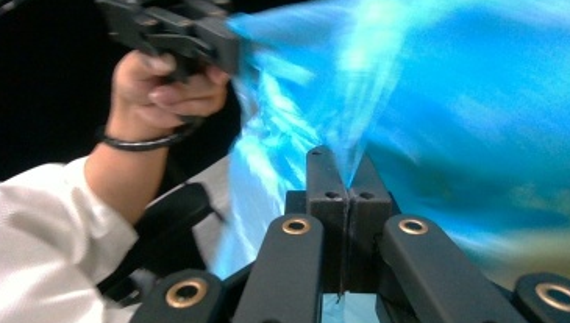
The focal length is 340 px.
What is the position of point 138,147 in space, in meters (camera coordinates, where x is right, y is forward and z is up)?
(-0.149, 0.352, 0.014)

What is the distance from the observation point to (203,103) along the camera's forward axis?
0.949ft

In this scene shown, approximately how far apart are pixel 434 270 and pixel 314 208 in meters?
0.030

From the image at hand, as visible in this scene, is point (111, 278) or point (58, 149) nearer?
point (111, 278)

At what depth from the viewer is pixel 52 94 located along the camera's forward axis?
1132 mm

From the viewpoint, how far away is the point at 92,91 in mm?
1153

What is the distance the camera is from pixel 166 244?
0.489 meters

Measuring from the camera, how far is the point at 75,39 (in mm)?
1055

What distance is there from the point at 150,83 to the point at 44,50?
3.373ft

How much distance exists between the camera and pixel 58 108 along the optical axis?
1.163 metres

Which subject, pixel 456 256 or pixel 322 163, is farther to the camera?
pixel 322 163

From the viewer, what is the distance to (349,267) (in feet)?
0.269

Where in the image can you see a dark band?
(138,144)

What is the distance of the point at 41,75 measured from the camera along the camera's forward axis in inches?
42.92

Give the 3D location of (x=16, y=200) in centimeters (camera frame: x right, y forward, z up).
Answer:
(-29.2, 38.2, -4.2)

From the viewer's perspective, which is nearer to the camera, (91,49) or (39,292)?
(39,292)

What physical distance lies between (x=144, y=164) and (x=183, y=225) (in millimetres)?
123

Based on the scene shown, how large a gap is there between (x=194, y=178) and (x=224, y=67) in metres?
1.333
